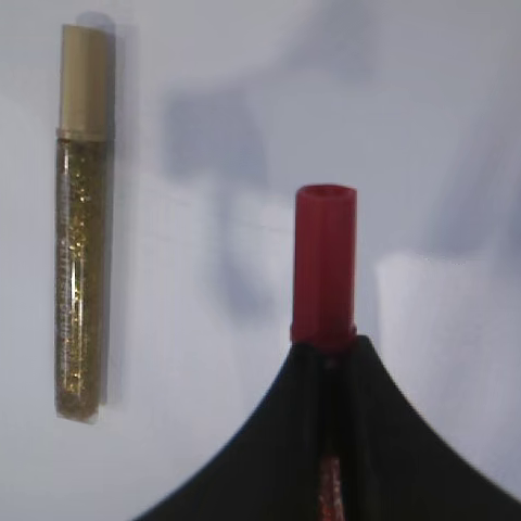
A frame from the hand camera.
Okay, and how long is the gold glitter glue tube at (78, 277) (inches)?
Around 5.0 inches
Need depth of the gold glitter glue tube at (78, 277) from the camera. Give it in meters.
Around 0.170 meters
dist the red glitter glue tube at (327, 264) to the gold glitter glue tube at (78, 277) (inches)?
Around 4.2 inches
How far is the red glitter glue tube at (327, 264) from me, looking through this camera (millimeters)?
Around 99 millimeters
